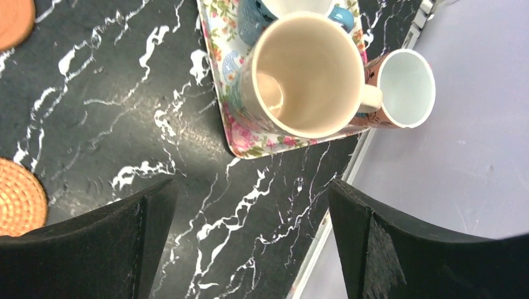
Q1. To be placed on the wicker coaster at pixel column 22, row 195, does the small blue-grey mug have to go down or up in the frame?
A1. down

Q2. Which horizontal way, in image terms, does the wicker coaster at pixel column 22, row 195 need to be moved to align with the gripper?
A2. right

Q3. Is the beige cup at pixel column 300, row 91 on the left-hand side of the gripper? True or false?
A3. false

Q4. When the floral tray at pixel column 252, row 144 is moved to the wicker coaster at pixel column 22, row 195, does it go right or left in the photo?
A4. left

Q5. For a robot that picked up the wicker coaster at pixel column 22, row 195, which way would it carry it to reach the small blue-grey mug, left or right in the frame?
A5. right

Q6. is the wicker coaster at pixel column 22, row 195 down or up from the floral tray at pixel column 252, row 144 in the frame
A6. down

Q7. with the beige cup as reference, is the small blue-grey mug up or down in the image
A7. up

